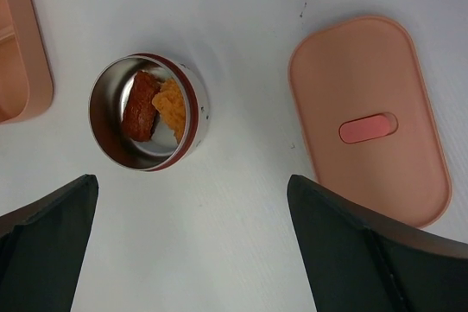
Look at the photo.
Prompt: From the camera, how far is the metal bowl near (147, 111)?
1) 238 mm 2) 352 mm 3) 161 mm 4) 109 mm
Response: 2)

Prompt: The pink lid near (370, 117) closer than 400 mm to the fingertips?
1) Yes 2) No
Response: 1)

